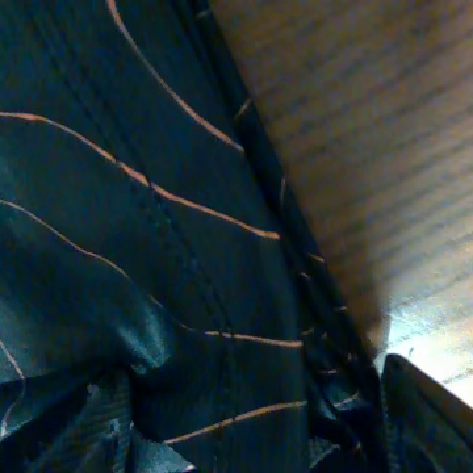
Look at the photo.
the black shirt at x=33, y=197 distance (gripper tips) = 6 cm
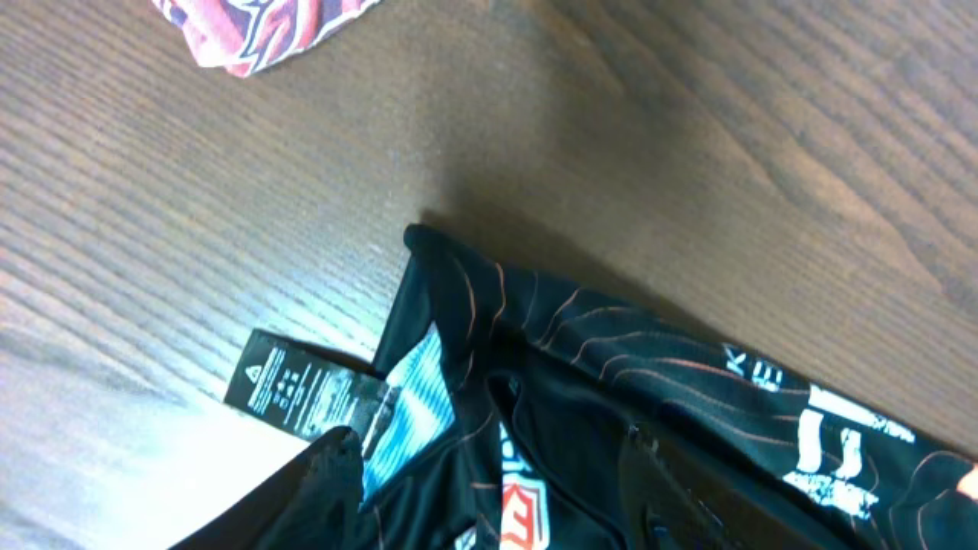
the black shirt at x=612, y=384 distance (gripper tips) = 11 cm
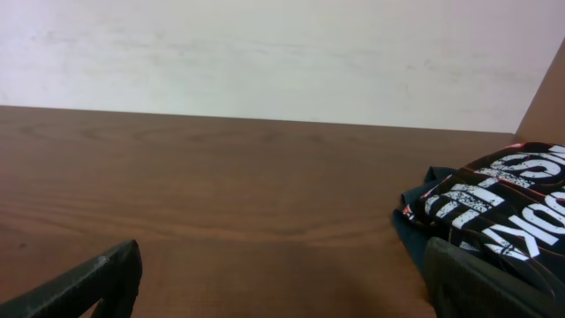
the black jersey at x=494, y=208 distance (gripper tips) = 24 cm
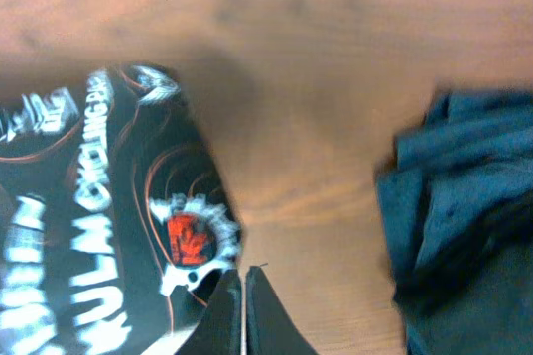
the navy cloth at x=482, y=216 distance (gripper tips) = 32 cm
